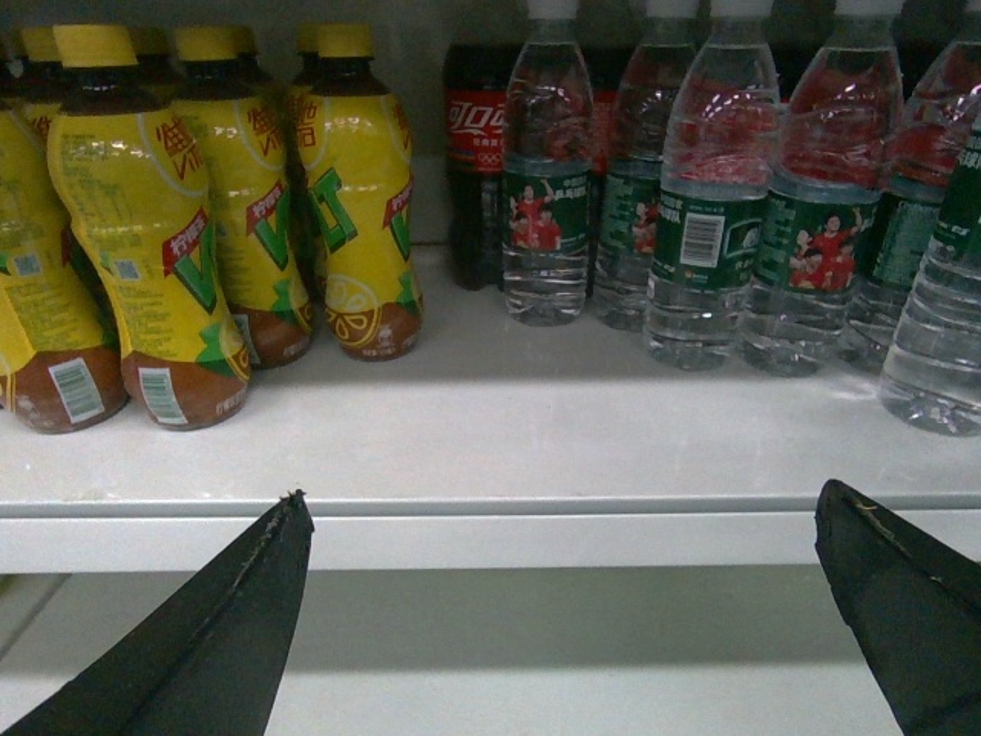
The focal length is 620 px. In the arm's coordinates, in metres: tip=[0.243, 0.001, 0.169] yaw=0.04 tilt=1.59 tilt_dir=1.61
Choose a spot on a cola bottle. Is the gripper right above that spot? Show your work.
Cola bottle: pixel (477, 138)
Where the gripper would land: below the picture
Error right in the picture ≈ -0.027 m
Error up in the picture ≈ 0.410 m
Picture right, in the arm's axes = (cos(yaw), sin(yaw)) = (cos(0.04), sin(0.04)) = (0.999, 0.040)
Picture up, in the arm's axes = (-sin(yaw), cos(yaw)) = (-0.040, 0.999)
Move = error right · picture right + error up · picture up = -0.027 · (0.999, 0.040) + 0.410 · (-0.040, 0.999) = (-0.043, 0.409) m
Target = tip + move = (0.243, 0.001) + (-0.043, 0.409) = (0.200, 0.410) m
Distance to move = √((-0.043)² + 0.409²) = 0.411 m
Lined up (within 0.02 m)? 0.411 ≥ 0.02, so no
